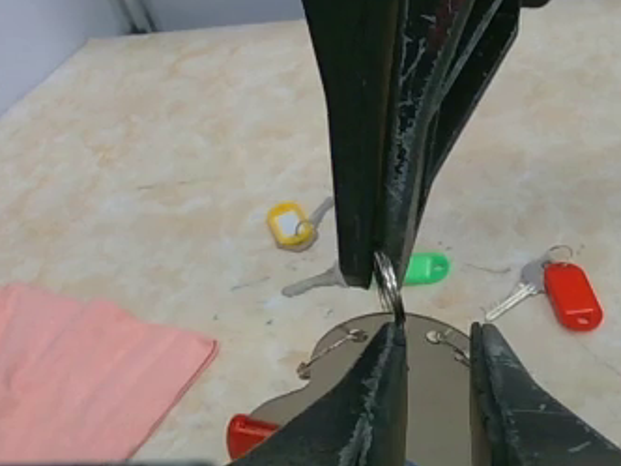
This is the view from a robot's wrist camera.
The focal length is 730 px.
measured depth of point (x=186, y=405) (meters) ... 0.385
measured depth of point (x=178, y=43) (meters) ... 0.780
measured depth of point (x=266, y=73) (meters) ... 0.667
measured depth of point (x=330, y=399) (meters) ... 0.105
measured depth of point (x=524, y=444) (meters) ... 0.085
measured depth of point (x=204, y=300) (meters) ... 0.446
